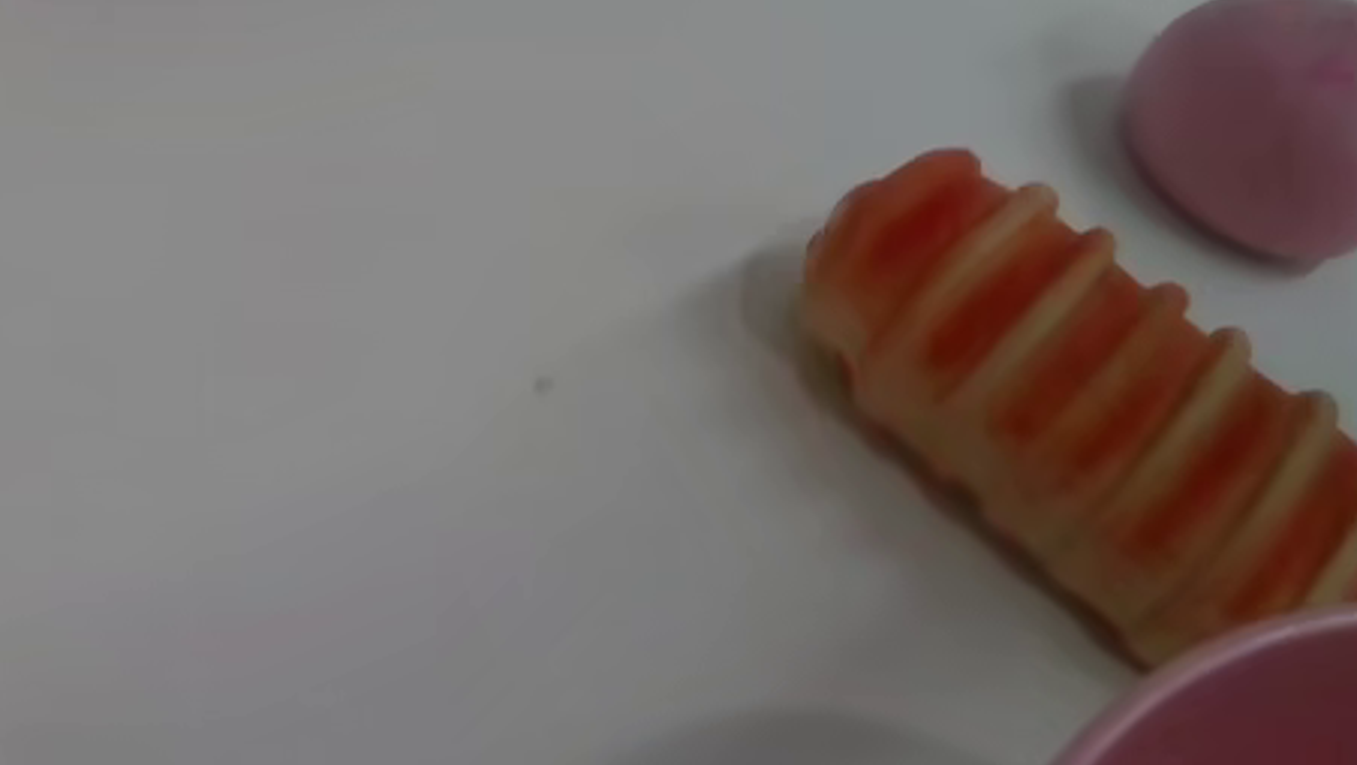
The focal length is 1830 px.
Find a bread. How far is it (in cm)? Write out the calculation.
Position in the image: (1199, 498)
Endpoints: (1008, 534), (1185, 321)
Size in pixels = √((1185 - 1008)² + (534 - 321)²) = 277 px
True size ≈ 5.1 cm
Distance = focal length · true size / size in pixels = 1830 · 5.1 / 277 = 33.7 cm
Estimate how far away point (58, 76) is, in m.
0.34
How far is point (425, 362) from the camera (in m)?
0.33
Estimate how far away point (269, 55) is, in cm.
36.7
